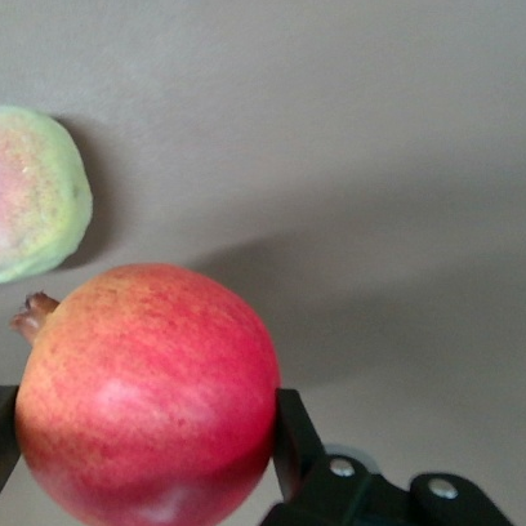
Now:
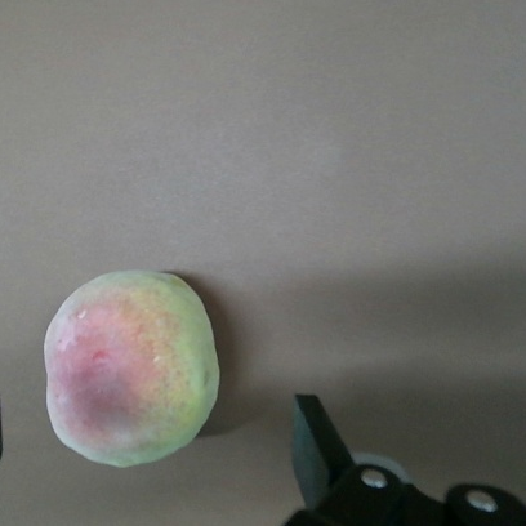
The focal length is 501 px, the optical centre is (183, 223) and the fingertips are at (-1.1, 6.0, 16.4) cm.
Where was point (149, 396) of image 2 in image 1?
[22, 202]
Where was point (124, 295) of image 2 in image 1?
out of view
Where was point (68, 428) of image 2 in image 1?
out of view
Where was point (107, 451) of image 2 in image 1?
out of view
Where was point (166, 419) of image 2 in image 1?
[40, 224]
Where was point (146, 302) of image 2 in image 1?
[11, 123]
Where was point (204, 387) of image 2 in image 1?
[74, 199]
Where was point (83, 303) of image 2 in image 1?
out of view
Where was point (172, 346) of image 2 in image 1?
[39, 159]
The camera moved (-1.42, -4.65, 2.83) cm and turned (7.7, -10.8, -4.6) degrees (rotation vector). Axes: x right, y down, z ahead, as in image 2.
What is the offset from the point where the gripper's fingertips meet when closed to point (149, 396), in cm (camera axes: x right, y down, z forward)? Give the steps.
Same point in image 1: (22, 202)
Lens distortion: small
Without the rotation = (22, 202) rotated by (-7.7, 10.8, 4.6) degrees = (121, 260)
Disparity in y = 260 - 396 = -136 px
Pixels from centre = 260 - 223 = 37 px
Depth = (focal length * move down - pixels from centre * move ahead) / disparity = (501 * (-4.65) - 37 * 2.83) / (-136) = (-2329.65 - 104.71) / (-136) = -2434.36 / (-136) = 17.9 cm
Right of the camera = (x - centre x) * depth / focal length = (149 - 183) * 17.9 / 501 = -1.2 cm
Down from the camera = (y - centre y) * depth / focal length = (396 - 223) * 17.9 / 501 = 6.2 cm
Offset = (right, down, depth) - fingertips = (-1.2, 6.2, 17.9) - (-1.1, 6.0, 16.4) = (-0.1, 0.2, 1.5) cm
Between the fingers? maybe
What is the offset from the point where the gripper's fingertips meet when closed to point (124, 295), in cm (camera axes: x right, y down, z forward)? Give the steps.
Same point in image 1: out of view, so can't triangulate
Depth: about 19.0 cm
Right of the camera = (x - centre x) * depth / focal length = (124 - 183) * 19.0 / 501 = -2.2 cm
Down from the camera = (y - centre y) * depth / focal length = (295 - 223) * 19.0 / 501 = 2.7 cm
Offset = (right, down, depth) - fingertips = (-2.2, 2.7, 19.0) - (-1.1, 6.0, 16.4) = (-1.1, -3.3, 2.6) cm
Between the fingers? no
